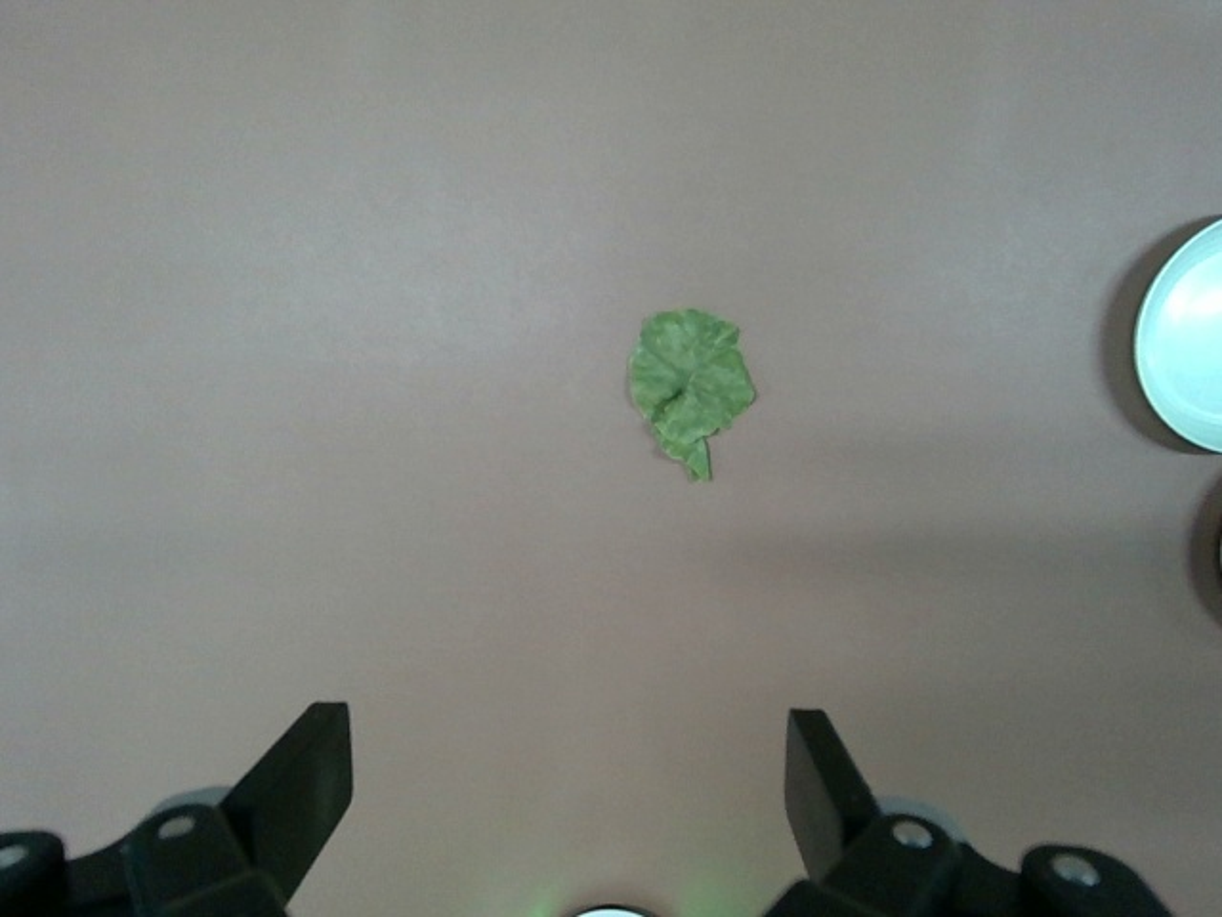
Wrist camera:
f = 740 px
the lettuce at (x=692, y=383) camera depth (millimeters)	639
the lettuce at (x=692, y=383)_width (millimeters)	107
